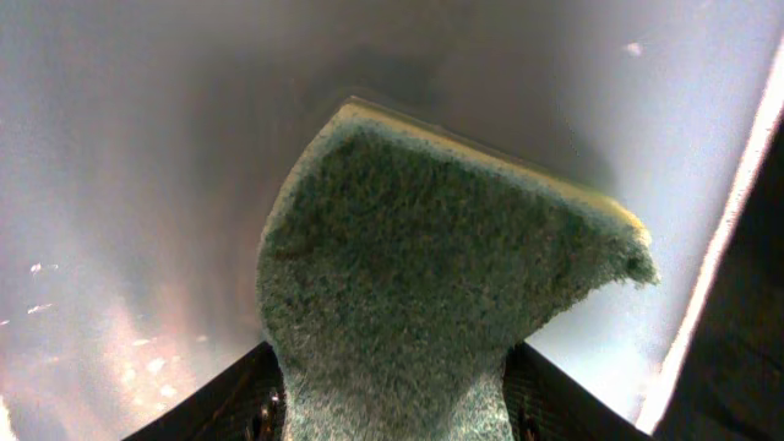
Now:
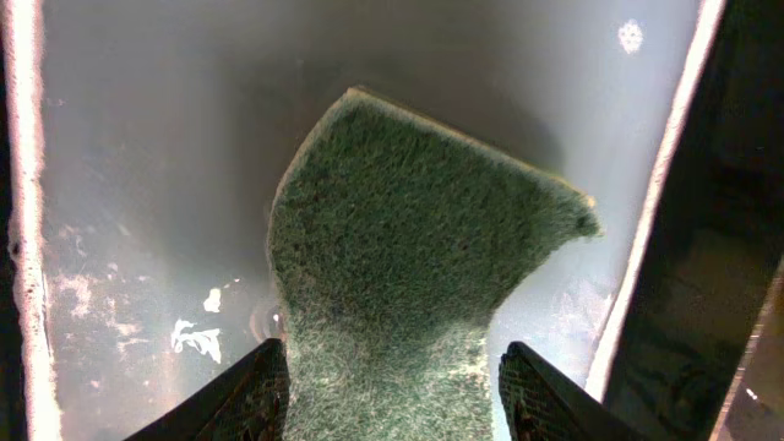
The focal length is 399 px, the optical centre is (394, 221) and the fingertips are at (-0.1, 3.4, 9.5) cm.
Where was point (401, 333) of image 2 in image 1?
[421, 400]
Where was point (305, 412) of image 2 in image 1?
out of view
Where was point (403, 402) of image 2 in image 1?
out of view
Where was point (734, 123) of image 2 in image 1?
out of view
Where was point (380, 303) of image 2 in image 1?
[394, 367]
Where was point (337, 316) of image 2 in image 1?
[343, 379]
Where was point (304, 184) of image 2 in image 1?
[292, 231]
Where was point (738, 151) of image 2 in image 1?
out of view
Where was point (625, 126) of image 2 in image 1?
[695, 137]
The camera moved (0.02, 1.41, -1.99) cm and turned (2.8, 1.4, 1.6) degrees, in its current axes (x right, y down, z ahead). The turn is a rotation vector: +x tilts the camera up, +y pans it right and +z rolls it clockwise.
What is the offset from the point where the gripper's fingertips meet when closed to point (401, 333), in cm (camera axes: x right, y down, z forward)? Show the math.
Same point in image 1: (421, 400)
Lens distortion: small
Corrected for the turn = (421, 400) rotated by (-2.8, -1.4, -1.6) degrees = (417, 423)
Parallax in y = 423 - 333 = 90 px
Pixels from centre = 423 - 221 = 202 px
Depth = (focal length × move down - pixels from centre × move ahead) / parallax = (399 × 1.41 - 202 × (-1.99)) / 90 = (562.59 - (-401.98)) / 90 = 964.57 / 90 = 10.7 cm
Right of the camera = (x - centre x) × depth / focal length = (401 - 394) × 10.7 / 399 = 0.2 cm
Down from the camera = (y - centre y) × depth / focal length = (333 - 221) × 10.7 / 399 = 3.0 cm
From the fingertips = (right, down, depth) - fingertips = (0.2, 3.0, 10.7) - (-0.1, 3.4, 9.5) = (0.3, -0.4, 1.2) cm
Would the fingertips close on that exact spot? maybe
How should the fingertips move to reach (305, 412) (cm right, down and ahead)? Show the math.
Same point in image 1: out of view, so can't triangulate
Estimated depth ≈ 11.1 cm
Right of the camera = (x - centre x) × depth / focal length = (305 - 394) × 11.1 / 399 = -2.5 cm
Down from the camera = (y - centre y) × depth / focal length = (412 - 221) × 11.1 / 399 = 5.3 cm
From the fingertips = (right, down, depth) - fingertips = (-2.5, 5.3, 11.1) - (-0.1, 3.4, 9.5) = (-2.4, 1.9, 1.6) cm
Would the fingertips close on that exact spot? no
